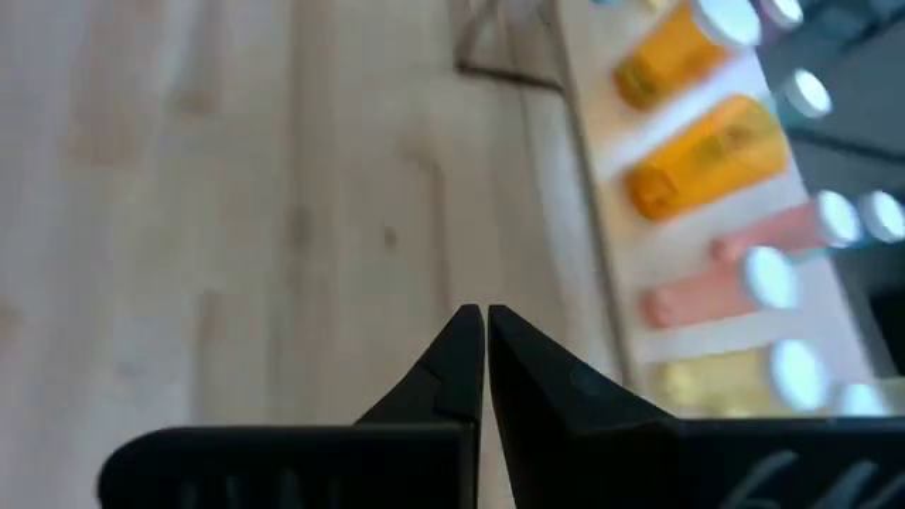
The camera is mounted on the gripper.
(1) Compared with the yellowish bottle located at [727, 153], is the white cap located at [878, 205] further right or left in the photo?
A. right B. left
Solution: A
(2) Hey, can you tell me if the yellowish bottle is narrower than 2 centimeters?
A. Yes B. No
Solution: B
